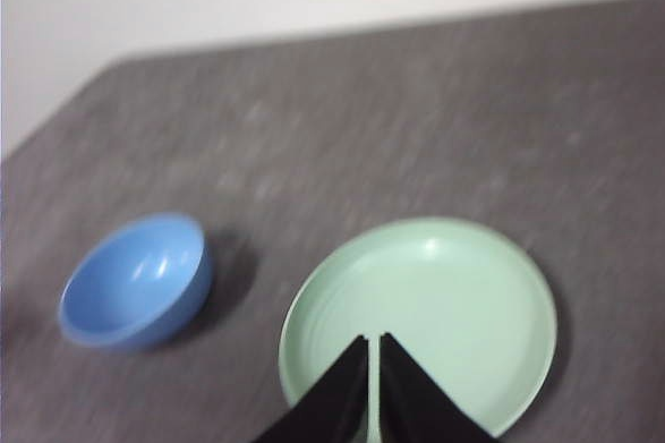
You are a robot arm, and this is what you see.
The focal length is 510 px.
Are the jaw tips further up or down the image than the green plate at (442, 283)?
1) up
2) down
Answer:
2
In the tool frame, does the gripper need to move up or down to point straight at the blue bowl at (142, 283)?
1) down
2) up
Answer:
1
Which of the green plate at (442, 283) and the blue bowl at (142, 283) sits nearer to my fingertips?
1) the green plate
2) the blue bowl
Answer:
1
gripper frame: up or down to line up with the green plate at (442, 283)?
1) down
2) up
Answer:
1
